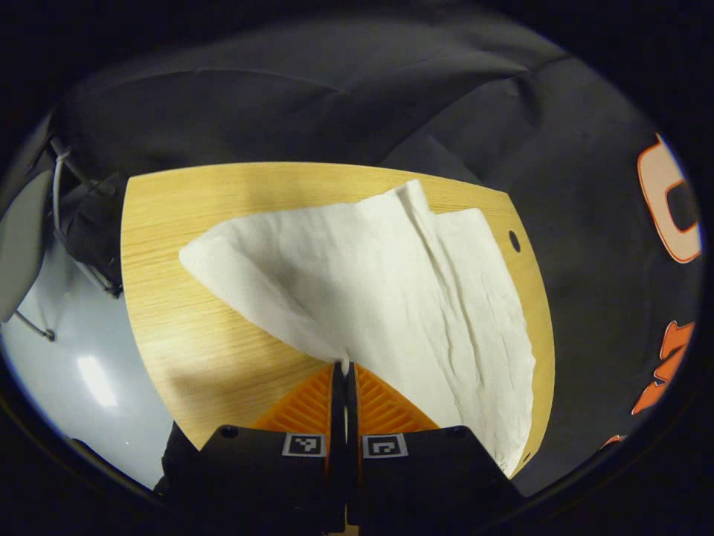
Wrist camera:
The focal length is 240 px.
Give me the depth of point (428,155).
60.6cm
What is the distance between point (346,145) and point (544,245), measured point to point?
62.5cm
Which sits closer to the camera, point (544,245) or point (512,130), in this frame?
point (512,130)
